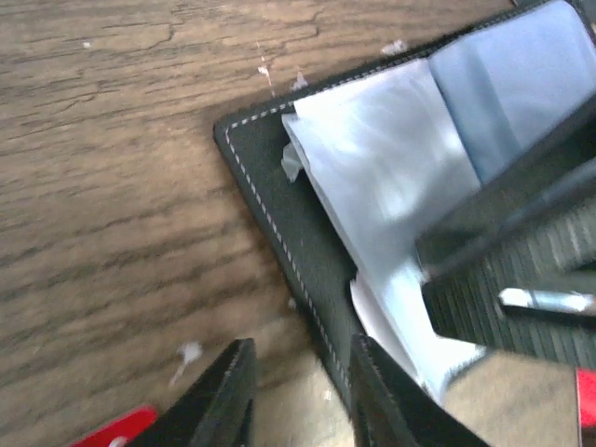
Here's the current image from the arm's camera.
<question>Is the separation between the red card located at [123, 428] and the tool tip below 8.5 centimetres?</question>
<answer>Yes.</answer>
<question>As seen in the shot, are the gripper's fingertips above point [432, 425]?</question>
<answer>Yes.</answer>
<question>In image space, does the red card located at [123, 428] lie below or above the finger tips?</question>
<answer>Below.</answer>
